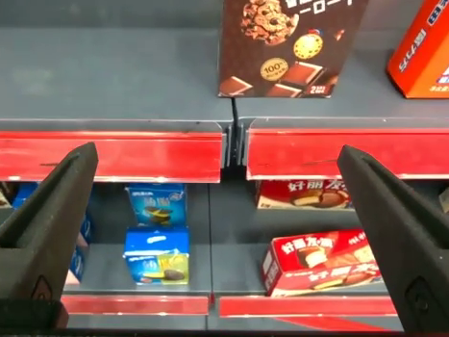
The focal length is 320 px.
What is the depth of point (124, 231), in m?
0.625
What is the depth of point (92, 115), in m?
0.244
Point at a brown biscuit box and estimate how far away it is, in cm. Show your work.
Location: (289, 28)
Edges: (221, 43), (352, 43)
Size in pixels = 352 − 221 = 131 px
Real size ≈ 8.9 cm
Depth = focal length × real size ÷ size in pixels = 320 × 8.9 ÷ 131 = 21.7 cm
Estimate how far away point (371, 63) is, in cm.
28.2
